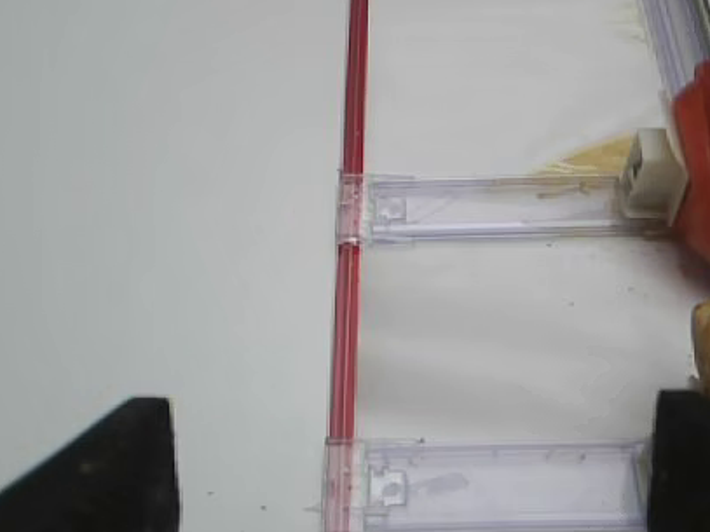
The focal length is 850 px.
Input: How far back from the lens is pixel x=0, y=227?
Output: around 42.4 cm
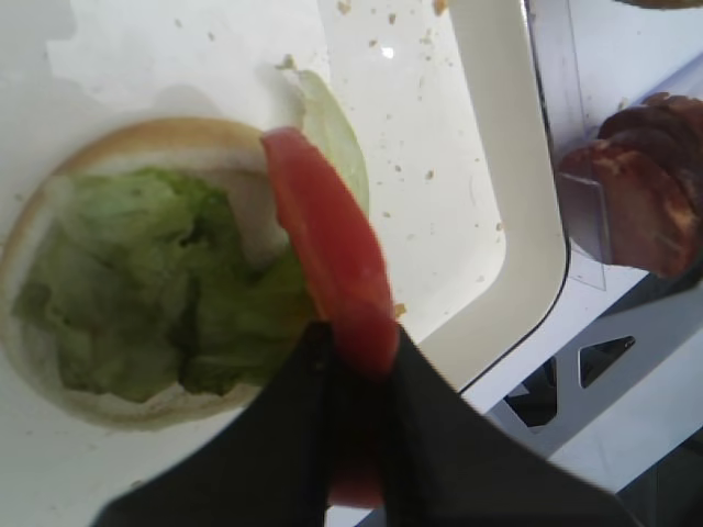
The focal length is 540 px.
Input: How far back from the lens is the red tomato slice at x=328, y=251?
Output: around 10.1 cm
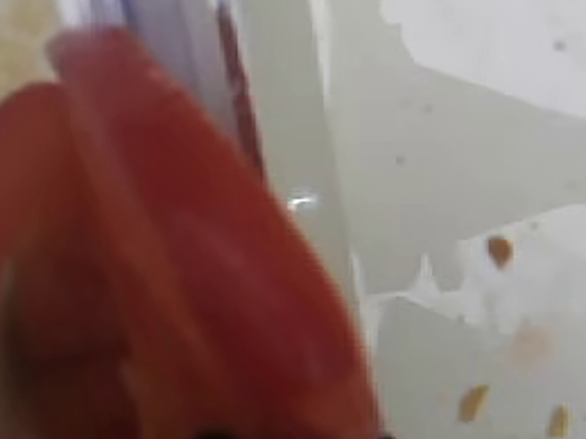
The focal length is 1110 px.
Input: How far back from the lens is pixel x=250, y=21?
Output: around 14.6 cm
